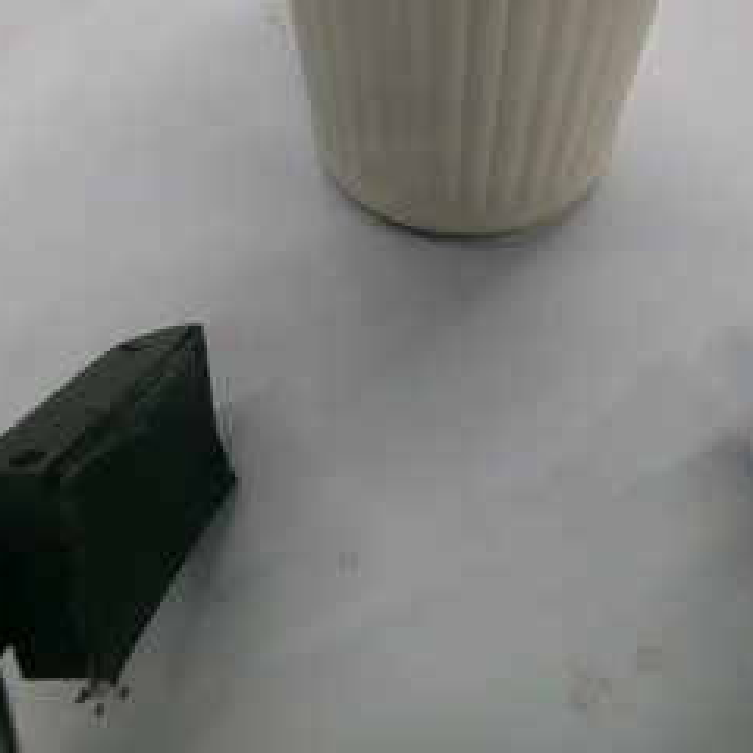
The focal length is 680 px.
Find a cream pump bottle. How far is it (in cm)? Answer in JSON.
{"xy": [475, 101], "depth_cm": 9.4}
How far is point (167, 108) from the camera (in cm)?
13.2
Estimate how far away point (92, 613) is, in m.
0.06
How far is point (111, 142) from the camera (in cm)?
12.8
